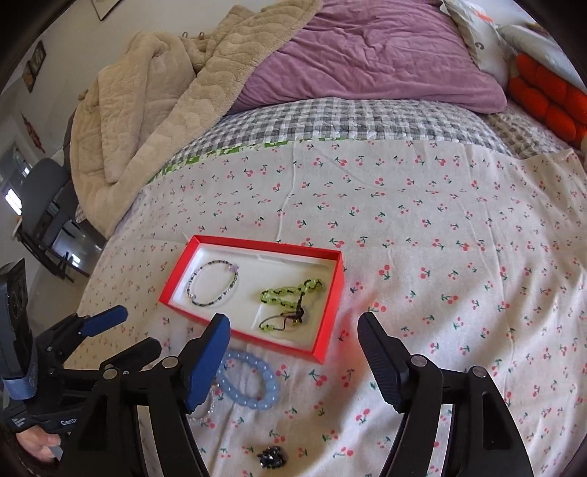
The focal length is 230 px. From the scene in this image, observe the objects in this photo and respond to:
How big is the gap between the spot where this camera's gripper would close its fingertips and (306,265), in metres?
0.090

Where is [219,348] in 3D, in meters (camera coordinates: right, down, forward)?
(-0.033, 0.040, 0.090)

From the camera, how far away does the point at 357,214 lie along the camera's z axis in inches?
10.48

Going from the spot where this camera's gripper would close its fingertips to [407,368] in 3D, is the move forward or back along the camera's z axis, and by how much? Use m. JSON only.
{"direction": "back", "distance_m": 0.057}

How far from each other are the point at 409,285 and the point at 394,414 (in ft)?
0.421

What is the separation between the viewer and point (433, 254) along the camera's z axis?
22.0 cm

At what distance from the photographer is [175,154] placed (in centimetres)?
47.1

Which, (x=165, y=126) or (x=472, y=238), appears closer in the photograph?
(x=472, y=238)

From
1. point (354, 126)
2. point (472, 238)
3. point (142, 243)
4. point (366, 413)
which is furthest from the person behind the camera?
point (142, 243)

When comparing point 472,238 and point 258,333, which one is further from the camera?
point 472,238

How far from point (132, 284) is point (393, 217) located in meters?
0.414

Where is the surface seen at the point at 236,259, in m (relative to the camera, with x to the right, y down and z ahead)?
(-0.063, 0.002, 0.240)

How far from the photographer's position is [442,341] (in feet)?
0.539

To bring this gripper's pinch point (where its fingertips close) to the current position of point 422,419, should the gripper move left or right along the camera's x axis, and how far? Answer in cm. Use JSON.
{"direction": "right", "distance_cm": 3.7}

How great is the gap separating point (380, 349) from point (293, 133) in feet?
1.232

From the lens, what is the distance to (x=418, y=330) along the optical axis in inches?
6.97

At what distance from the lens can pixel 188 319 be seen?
0.834 feet

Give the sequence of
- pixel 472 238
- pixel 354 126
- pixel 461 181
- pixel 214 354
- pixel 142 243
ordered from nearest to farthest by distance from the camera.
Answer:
pixel 214 354 → pixel 472 238 → pixel 461 181 → pixel 354 126 → pixel 142 243

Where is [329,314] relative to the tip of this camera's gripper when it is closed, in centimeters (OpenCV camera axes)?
(2.7, 0.9, 4.7)

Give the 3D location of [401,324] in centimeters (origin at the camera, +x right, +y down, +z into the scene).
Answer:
(10.0, 6.2, 18.8)

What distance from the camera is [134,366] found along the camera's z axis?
108 mm

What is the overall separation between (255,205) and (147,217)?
1.010 feet

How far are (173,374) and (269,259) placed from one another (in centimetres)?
17.0

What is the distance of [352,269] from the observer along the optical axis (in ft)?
0.786

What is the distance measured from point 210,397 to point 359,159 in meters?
0.372

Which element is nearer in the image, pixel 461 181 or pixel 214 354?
pixel 214 354

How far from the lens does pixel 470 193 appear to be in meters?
0.240
